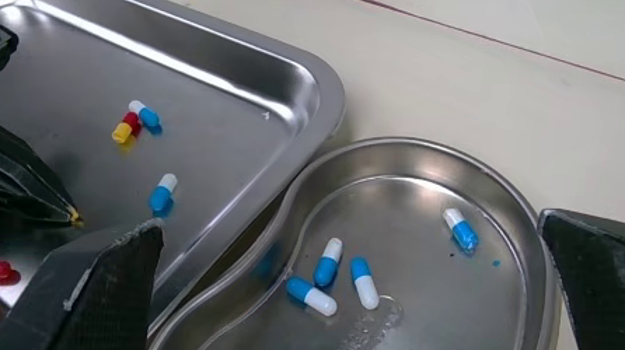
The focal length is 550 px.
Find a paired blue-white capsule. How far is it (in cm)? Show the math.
Location: (461, 231)
Edges: (447, 210), (475, 251)
Apparent size = √((475 - 447)² + (251 - 210)²) = 50 px
True size ≈ 2.1 cm
Depth = focal length × true size / apparent size = 550 × 2.1 / 50 = 23.1 cm
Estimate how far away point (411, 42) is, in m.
0.317
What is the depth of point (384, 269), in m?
0.224
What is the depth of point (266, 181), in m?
0.235
